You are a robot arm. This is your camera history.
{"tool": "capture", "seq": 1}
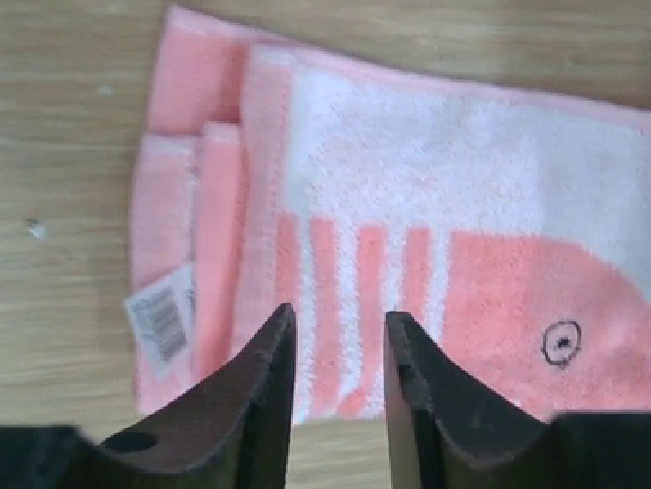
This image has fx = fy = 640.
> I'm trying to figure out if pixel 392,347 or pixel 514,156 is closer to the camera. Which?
Pixel 392,347.
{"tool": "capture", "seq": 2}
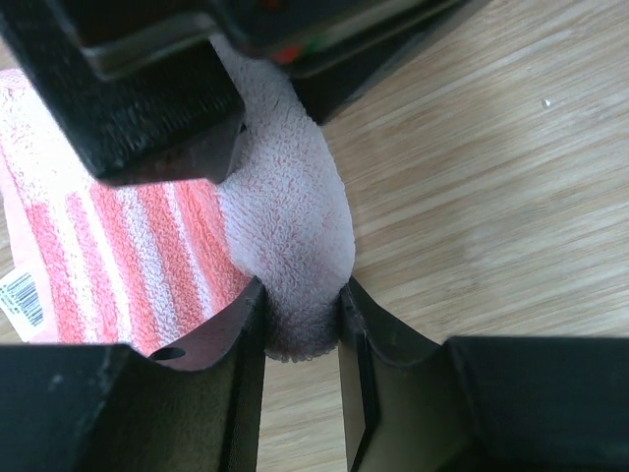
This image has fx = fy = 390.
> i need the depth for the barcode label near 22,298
7.7 inches.
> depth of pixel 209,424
2.3 inches.
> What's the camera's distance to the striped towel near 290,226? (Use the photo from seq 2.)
4.6 inches.
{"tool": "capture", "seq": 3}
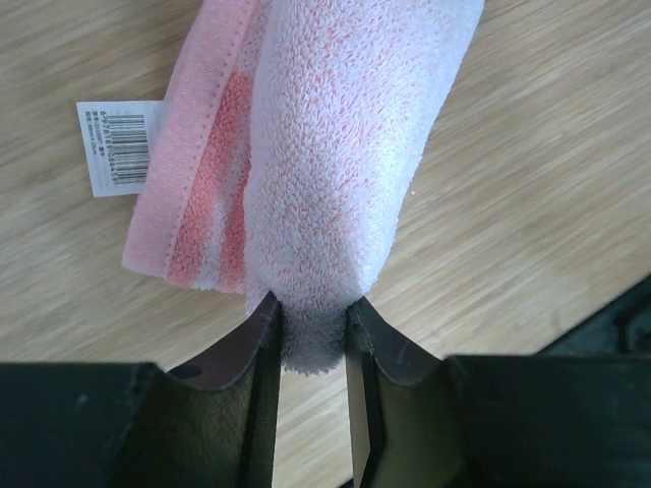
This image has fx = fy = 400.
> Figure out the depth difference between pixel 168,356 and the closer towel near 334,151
2.5 inches.
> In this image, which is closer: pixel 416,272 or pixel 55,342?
Pixel 55,342.
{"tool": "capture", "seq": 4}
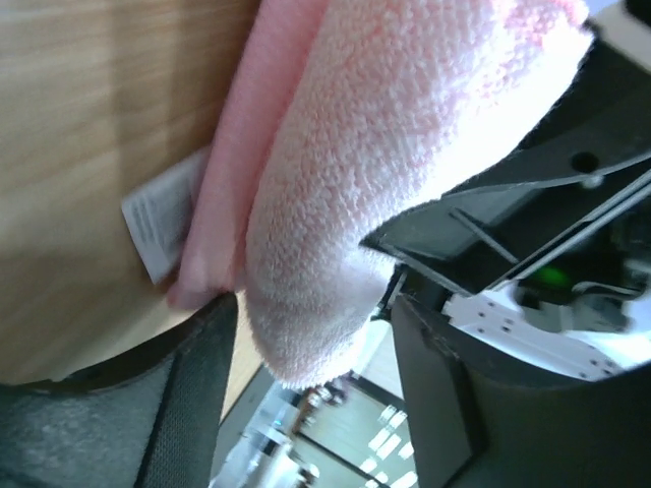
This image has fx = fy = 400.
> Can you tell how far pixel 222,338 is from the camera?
5.0 inches.
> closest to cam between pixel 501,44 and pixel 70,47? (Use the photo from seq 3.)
Pixel 70,47.
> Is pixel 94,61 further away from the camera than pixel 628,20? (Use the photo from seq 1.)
No.
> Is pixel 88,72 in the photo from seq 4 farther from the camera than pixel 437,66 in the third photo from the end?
No.
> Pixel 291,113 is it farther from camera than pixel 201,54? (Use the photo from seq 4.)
Yes.
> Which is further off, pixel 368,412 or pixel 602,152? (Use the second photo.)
Pixel 602,152.
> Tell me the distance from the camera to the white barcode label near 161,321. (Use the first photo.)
8.6 inches.
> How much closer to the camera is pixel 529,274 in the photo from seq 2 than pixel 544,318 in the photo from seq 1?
4.6 inches.
